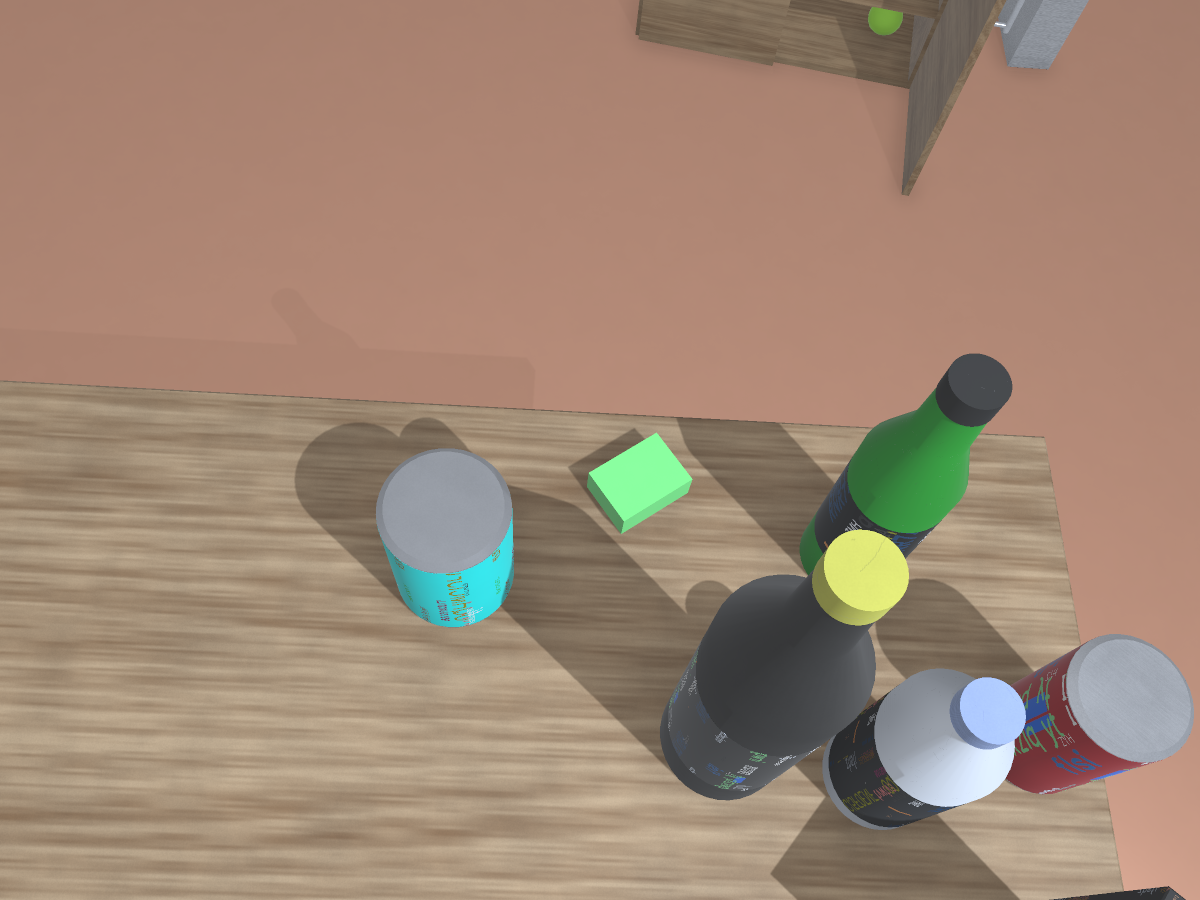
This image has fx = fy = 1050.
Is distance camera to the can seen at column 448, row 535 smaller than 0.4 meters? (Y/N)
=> N
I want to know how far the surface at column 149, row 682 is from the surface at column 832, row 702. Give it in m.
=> 0.415 meters
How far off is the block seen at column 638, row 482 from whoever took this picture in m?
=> 0.683 meters
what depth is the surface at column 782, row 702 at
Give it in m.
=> 0.439 meters
